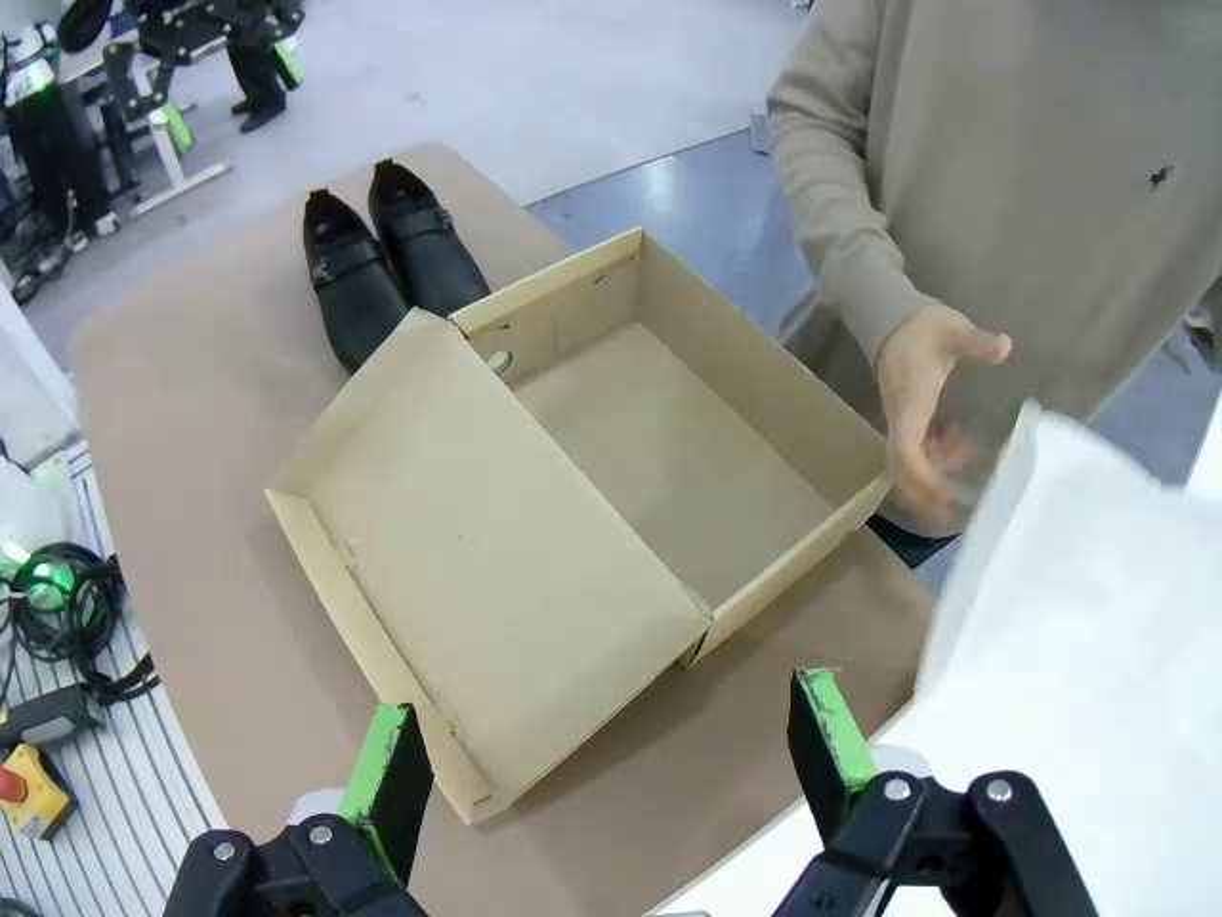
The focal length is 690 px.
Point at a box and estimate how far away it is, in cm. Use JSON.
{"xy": [566, 482], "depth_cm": 47.4}
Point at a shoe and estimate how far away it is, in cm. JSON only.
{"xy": [434, 266], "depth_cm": 67.9}
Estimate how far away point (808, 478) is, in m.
0.620
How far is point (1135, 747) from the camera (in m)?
0.391
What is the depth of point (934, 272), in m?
0.497
